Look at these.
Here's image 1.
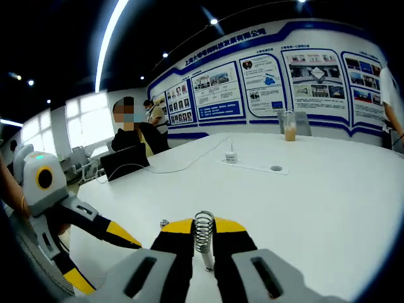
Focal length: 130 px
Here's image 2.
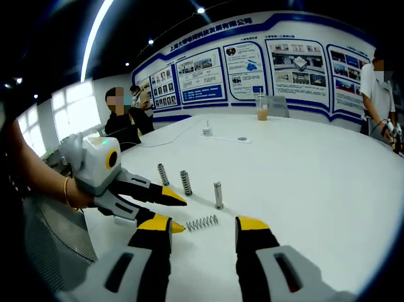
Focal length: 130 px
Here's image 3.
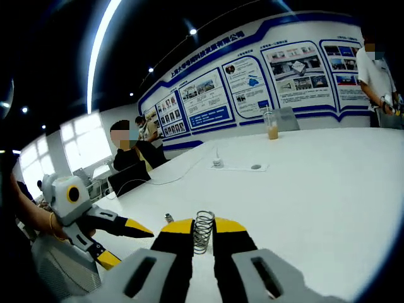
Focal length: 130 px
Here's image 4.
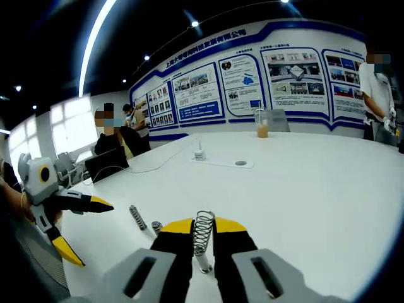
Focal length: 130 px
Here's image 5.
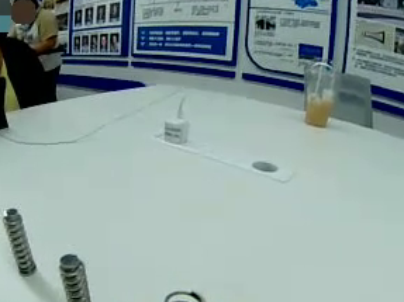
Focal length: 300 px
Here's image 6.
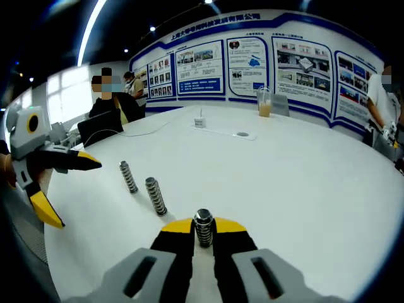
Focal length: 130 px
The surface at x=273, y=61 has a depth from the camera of 1.39 m.
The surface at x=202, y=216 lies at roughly 0.10 m from the camera.
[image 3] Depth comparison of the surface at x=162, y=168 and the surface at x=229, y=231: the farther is the surface at x=162, y=168.
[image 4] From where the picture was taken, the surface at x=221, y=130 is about 2.48 m away.
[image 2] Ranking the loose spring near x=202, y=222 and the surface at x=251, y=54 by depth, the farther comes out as the surface at x=251, y=54.
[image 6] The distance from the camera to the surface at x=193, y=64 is 2.18 m.
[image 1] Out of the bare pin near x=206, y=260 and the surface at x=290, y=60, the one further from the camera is the surface at x=290, y=60.
